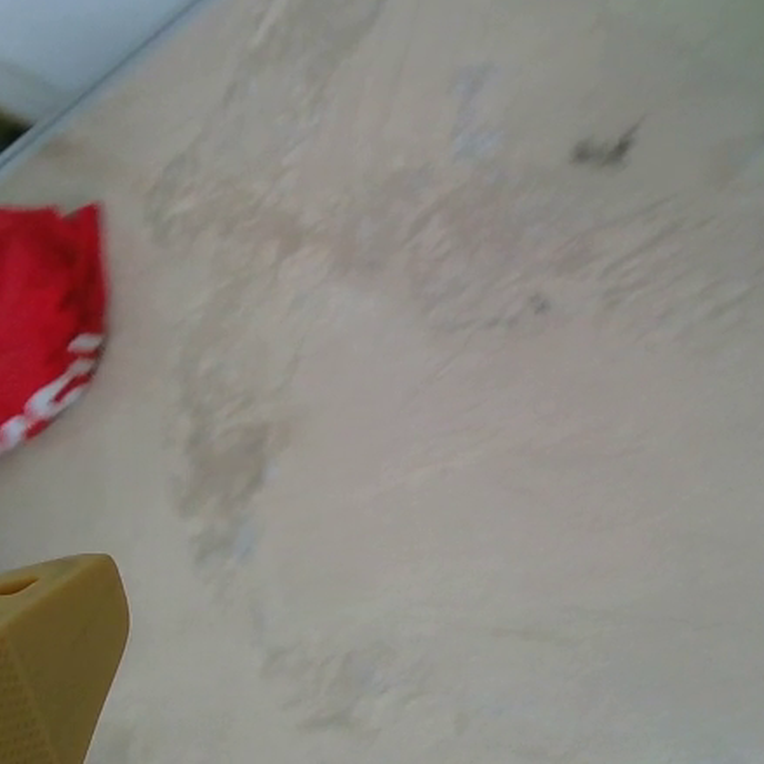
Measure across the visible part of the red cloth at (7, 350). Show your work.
Actual span ≈ 18.1 cm
Endpoints: (7, 207), (7, 449)
Span in pixels = 449 - 207 = 242 px
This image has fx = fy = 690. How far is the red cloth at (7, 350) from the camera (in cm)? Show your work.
Distance from the camera = focal length × actual span / span in pixels = 690 × 18.1 / 242 = 51.6 cm
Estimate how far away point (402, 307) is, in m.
0.352
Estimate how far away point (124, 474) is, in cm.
45.3
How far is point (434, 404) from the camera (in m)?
0.329
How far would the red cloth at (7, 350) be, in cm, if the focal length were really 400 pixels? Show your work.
Distance from the camera = focal length × actual span / span in pixels = 400 × 18.1 / 242 = 29.9 cm
